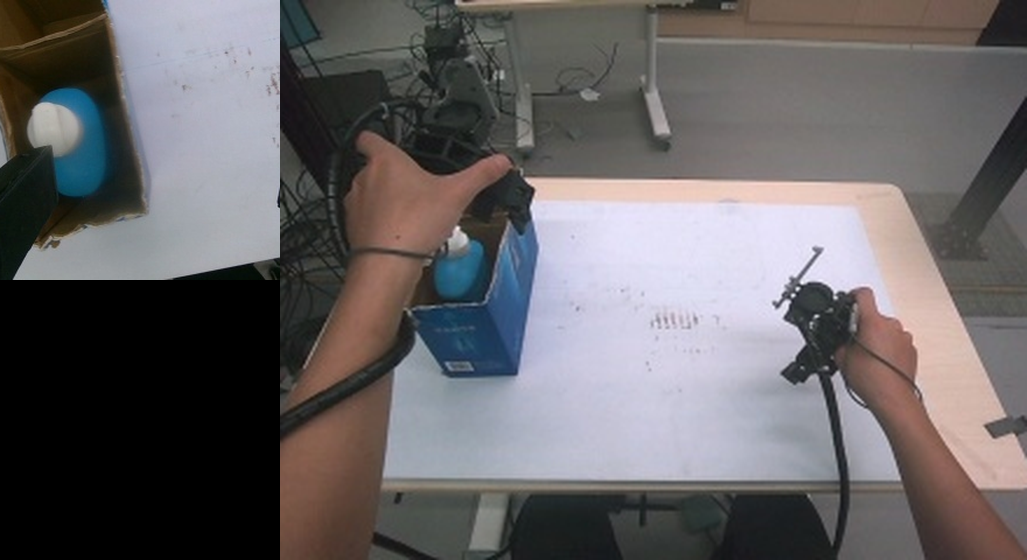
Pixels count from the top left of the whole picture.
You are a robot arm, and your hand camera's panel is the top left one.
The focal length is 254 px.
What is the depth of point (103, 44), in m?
0.23
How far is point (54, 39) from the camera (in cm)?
19.5
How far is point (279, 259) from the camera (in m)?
0.89
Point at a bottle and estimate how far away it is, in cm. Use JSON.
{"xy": [79, 145], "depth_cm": 17.0}
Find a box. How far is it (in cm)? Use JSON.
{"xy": [127, 117], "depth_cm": 19.1}
